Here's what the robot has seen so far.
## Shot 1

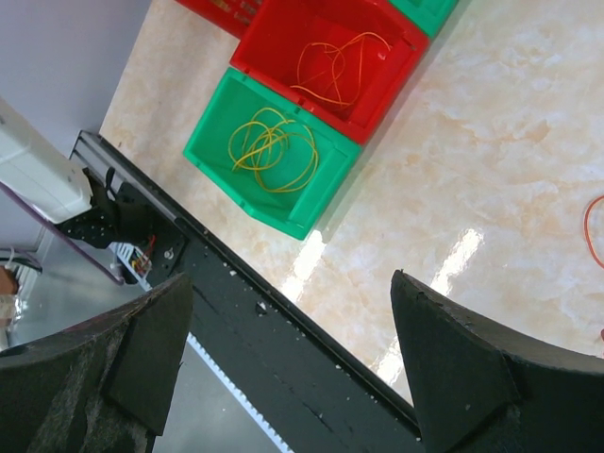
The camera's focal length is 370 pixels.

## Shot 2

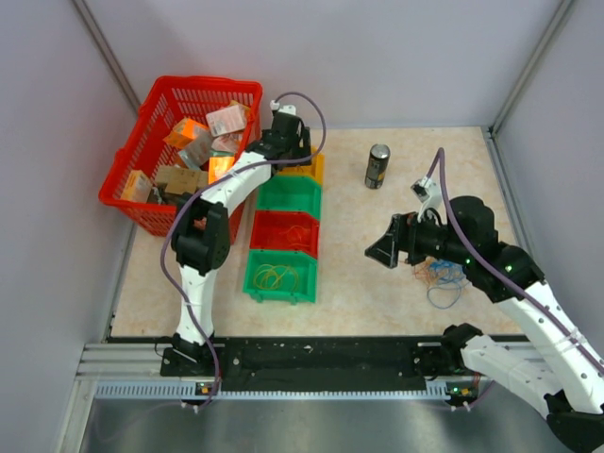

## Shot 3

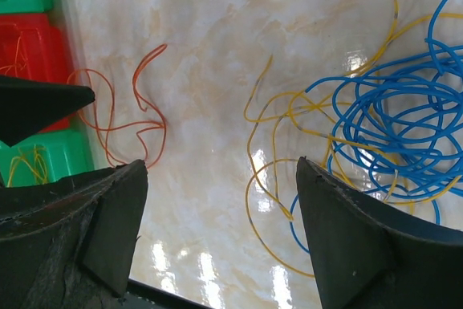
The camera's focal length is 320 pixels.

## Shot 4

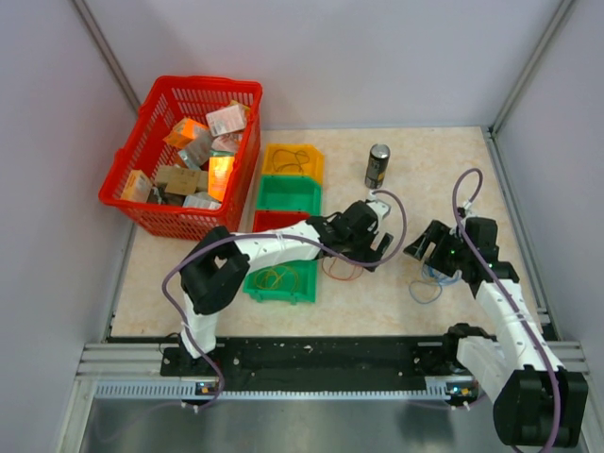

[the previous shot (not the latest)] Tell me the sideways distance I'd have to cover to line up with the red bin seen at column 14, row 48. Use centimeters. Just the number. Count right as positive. -27.8
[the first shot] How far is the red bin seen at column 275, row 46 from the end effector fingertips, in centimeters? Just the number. 37.4
